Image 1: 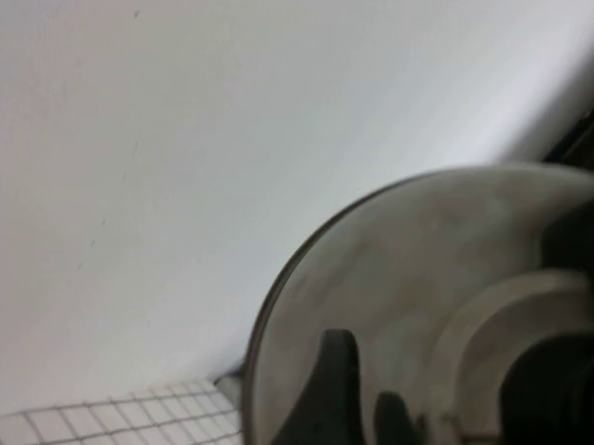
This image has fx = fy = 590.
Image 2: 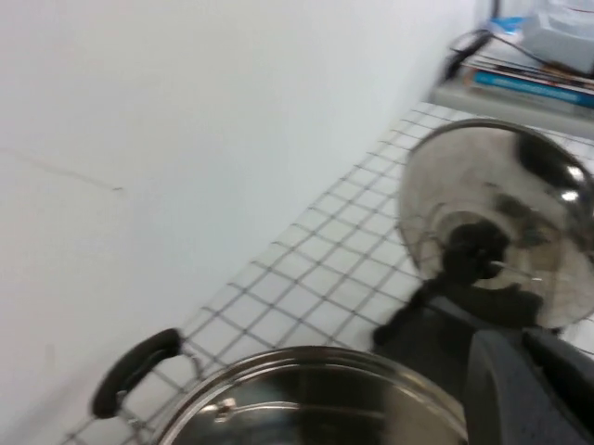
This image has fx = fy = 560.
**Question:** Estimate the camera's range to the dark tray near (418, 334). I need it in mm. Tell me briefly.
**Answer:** Somewhere near 622 mm.

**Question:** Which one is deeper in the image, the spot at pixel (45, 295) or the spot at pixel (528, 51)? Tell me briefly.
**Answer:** The more distant is the spot at pixel (528, 51).

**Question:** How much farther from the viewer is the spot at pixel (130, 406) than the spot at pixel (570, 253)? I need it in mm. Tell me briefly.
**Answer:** The spot at pixel (130, 406) is farther by 103 mm.

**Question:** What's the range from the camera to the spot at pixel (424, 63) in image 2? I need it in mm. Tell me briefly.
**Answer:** Estimated at 1021 mm.

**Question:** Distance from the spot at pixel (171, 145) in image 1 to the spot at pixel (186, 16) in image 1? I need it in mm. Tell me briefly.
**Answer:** Estimated: 106 mm.

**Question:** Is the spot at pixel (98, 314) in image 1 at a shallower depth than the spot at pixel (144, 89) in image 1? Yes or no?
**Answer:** No.

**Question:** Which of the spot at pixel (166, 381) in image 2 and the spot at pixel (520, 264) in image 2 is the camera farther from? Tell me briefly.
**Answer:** It's the spot at pixel (166, 381) in image 2.

